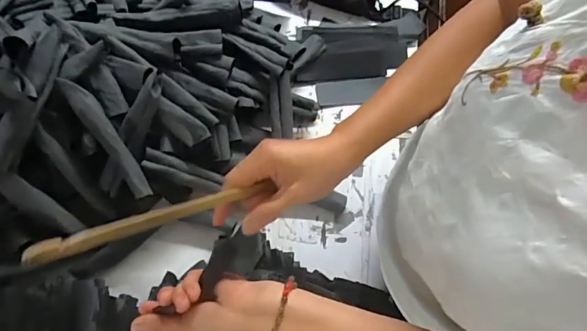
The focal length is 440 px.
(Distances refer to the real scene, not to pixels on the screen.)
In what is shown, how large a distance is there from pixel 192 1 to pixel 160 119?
0.202 metres

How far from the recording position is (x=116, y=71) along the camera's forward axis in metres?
0.606

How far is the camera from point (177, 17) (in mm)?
661

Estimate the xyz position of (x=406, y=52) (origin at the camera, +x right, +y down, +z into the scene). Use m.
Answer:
(0.208, -0.208, 0.800)

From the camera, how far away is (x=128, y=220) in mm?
321

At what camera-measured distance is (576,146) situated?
0.784ft

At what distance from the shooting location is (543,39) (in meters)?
0.263

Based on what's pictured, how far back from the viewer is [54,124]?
61.1 cm

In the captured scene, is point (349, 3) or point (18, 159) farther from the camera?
point (349, 3)

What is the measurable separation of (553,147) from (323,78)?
0.556 meters

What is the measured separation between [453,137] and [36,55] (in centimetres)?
53.3

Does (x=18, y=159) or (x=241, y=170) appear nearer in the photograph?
(x=241, y=170)

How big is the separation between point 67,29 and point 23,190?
23.3 cm

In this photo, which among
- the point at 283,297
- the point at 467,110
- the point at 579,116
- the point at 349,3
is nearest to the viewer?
the point at 579,116

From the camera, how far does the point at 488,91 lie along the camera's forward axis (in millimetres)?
284

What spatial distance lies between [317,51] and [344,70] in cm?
6.0

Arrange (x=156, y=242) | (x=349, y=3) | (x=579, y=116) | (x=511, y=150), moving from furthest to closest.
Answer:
1. (x=349, y=3)
2. (x=156, y=242)
3. (x=511, y=150)
4. (x=579, y=116)

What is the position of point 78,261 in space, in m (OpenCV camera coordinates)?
(-0.309, 0.138, 0.625)

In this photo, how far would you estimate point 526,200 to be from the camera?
250 mm

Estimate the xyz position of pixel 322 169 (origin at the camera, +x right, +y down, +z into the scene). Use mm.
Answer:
(27, 4, 406)

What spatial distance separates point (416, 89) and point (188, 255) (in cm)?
42.1

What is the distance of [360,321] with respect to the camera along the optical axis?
0.390 m

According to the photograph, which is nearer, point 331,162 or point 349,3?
point 331,162
